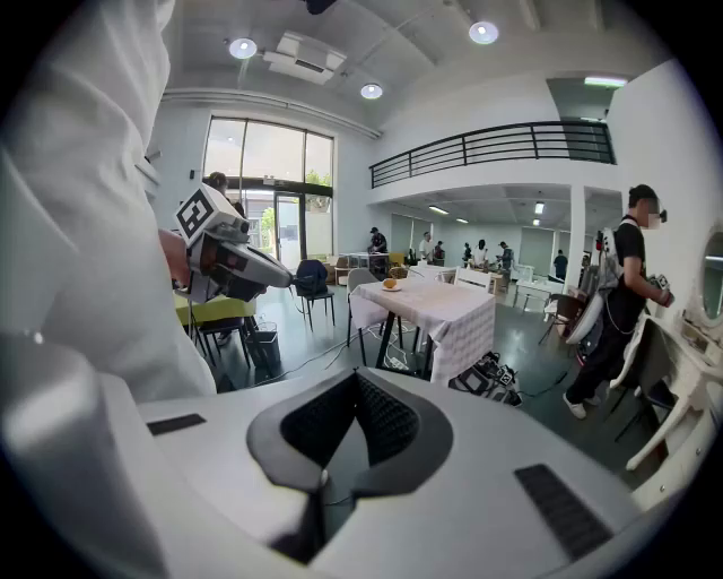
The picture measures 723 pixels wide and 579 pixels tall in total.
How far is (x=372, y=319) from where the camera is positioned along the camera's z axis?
131.8 cm

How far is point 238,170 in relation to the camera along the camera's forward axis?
312.7 centimetres

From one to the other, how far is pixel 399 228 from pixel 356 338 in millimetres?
5592

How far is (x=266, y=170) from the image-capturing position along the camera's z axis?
3.53 metres

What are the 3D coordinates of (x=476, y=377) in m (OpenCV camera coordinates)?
(1.206, 0.937, 1.455)

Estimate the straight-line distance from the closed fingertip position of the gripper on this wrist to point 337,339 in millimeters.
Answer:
1870

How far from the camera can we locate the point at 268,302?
116.52 inches

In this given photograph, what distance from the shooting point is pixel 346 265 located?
15.378 feet

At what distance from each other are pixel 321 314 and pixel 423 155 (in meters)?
4.55

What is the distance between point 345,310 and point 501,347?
233.2 centimetres

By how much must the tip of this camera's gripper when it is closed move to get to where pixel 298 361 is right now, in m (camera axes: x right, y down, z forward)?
(-0.575, 0.650, 1.386)

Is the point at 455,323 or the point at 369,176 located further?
the point at 369,176

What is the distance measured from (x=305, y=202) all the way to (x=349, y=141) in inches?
99.25

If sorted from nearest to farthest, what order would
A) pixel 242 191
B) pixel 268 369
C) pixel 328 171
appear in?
pixel 268 369, pixel 242 191, pixel 328 171

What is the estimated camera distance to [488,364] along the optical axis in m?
1.57

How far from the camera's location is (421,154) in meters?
3.61

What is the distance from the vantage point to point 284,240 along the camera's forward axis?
427.3 centimetres

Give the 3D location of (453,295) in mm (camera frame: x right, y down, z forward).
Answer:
(599, 55, 1015)

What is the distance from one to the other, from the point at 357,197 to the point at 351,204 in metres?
0.33

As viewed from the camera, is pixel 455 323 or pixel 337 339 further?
pixel 337 339

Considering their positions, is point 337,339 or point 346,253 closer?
point 337,339

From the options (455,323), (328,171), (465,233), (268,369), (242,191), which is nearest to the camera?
(455,323)

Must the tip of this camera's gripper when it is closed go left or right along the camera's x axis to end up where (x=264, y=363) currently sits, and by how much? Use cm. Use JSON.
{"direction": "left", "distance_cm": 74.4}

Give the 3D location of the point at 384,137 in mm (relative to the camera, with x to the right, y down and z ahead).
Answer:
(784, -4807, 4414)

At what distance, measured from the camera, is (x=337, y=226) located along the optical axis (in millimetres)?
4911

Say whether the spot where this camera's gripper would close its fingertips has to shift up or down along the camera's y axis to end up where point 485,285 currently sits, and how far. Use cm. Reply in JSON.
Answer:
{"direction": "up", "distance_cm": 6.7}

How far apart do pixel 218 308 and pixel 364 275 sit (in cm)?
130.4
